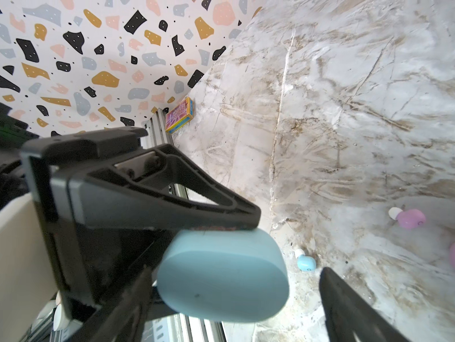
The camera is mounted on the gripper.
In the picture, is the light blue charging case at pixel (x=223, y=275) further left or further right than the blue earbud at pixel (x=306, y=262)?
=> left
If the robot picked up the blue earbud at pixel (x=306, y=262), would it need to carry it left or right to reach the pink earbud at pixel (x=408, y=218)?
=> right
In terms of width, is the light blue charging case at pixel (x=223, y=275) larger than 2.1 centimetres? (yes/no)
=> yes
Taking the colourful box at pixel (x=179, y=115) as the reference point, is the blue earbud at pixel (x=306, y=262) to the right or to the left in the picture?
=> right
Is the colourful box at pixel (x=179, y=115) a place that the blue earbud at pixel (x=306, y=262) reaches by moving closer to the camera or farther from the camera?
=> farther
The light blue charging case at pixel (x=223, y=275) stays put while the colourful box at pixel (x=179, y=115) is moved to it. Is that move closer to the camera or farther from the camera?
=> closer
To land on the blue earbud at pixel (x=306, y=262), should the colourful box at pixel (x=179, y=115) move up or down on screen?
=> down
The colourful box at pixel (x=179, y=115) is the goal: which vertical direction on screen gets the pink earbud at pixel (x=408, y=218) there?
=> up
